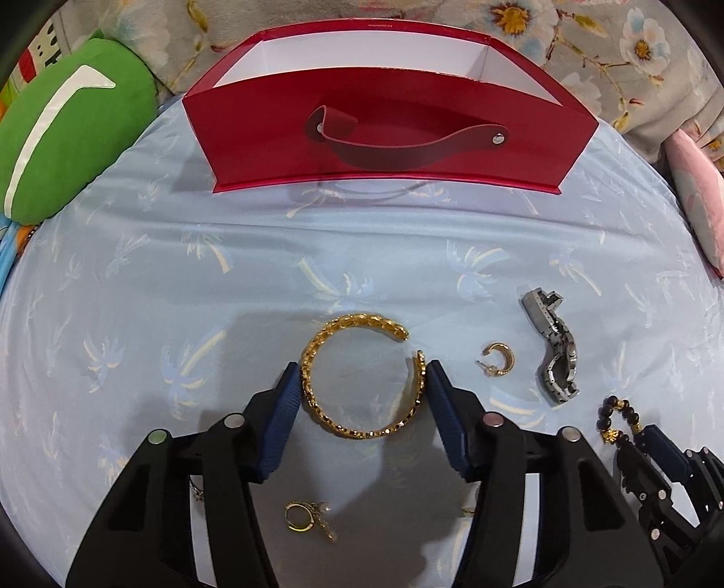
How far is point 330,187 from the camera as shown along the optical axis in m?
0.200

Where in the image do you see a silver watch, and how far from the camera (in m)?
[559,362], 0.122 m

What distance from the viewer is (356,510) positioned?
0.094 metres

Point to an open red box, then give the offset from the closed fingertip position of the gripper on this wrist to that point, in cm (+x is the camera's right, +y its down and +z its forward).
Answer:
[380, 136], offset (1.4, -14.6, 4.3)

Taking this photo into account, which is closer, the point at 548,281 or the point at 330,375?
the point at 330,375

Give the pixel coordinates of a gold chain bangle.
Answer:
[310, 394]

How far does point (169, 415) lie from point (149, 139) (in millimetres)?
375

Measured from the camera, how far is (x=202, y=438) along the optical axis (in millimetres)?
71

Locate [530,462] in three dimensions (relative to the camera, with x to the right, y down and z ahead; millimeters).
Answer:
(50, 50, 60)

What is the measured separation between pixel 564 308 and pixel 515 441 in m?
0.129

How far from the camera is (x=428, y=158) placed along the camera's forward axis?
166 mm

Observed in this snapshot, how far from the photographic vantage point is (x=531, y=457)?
61 millimetres

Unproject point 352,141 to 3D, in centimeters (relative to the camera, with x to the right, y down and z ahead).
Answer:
(-0.6, -10.7, 17.4)

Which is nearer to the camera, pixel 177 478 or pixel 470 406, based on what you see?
pixel 177 478

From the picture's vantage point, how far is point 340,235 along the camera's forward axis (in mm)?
172

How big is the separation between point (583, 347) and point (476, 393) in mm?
87

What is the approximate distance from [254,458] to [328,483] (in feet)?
0.177

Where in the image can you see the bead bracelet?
(611, 407)

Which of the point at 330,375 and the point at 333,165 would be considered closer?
the point at 330,375

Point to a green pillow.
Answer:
(68, 136)

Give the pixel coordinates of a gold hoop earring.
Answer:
(498, 360)

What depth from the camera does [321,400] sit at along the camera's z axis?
121mm

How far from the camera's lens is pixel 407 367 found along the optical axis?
0.130 m
